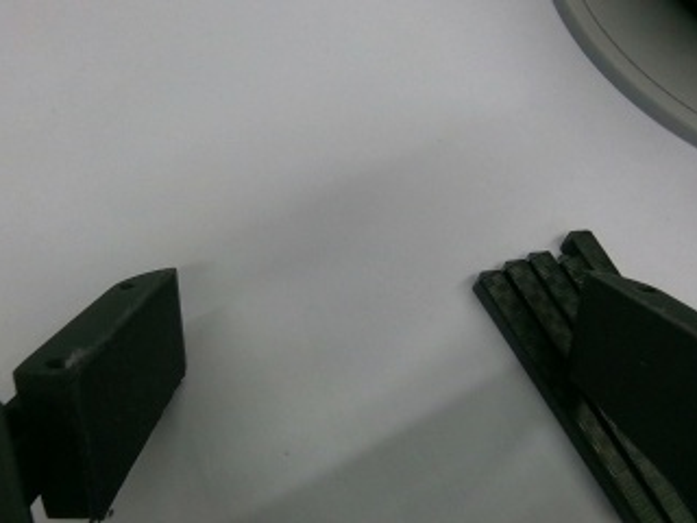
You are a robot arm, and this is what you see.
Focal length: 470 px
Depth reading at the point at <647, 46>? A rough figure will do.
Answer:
14 centimeters
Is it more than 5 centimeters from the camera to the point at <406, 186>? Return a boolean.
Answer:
True
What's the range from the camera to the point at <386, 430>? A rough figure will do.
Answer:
10 centimeters
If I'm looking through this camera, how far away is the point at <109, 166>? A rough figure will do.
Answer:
12 centimeters
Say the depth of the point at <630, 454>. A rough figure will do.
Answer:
10 centimeters
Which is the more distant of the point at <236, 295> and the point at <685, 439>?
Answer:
The point at <236, 295>
